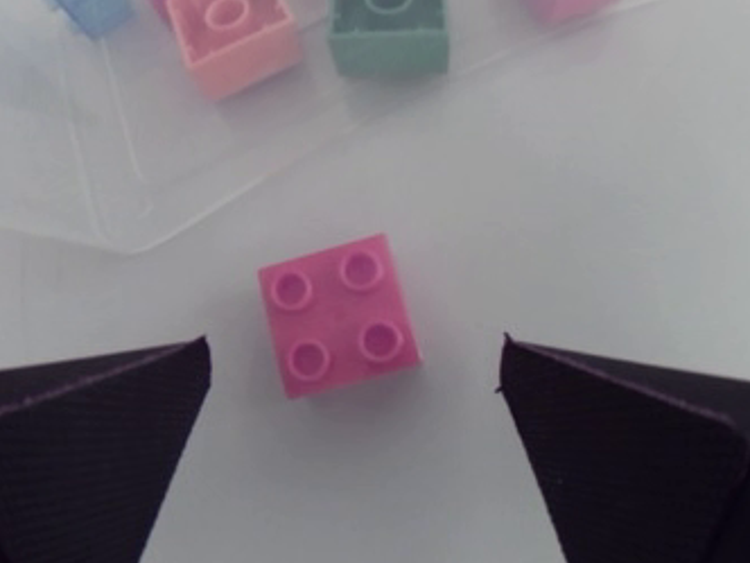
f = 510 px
(1) Does a 0.8 inches opening suffice to grasp the pink brick across its width?
Solution: nope
